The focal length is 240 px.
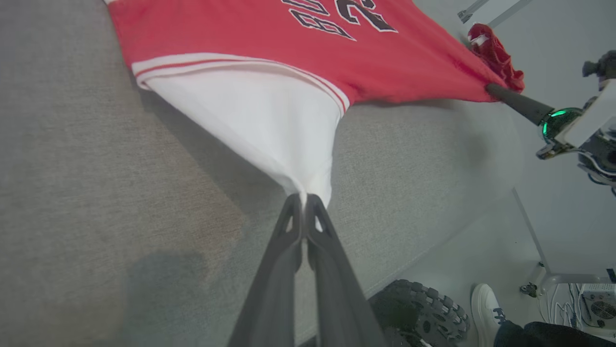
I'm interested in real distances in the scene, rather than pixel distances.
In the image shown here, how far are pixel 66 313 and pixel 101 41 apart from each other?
156mm

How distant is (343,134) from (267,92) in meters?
0.10

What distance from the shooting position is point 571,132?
254 mm

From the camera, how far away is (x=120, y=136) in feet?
0.44

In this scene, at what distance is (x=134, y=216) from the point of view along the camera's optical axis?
0.13 m

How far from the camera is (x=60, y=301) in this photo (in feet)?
0.35

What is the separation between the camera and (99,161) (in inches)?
4.96

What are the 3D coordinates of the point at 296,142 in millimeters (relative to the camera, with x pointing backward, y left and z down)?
(-134, 7, -24)

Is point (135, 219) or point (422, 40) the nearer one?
point (135, 219)

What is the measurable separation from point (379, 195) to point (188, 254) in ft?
0.56

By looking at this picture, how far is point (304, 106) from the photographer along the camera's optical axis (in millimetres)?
145

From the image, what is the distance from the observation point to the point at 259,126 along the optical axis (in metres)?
0.13

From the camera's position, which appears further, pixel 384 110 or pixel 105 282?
pixel 384 110

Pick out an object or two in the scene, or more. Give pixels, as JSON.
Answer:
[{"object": "wheel", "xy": [423, 313]}]

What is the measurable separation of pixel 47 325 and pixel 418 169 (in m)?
0.31

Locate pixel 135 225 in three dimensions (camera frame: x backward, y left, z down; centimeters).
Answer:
(-12.9, 9.5, 2.3)

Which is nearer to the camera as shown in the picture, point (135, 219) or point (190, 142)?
point (135, 219)

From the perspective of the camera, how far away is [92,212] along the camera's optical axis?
120 millimetres
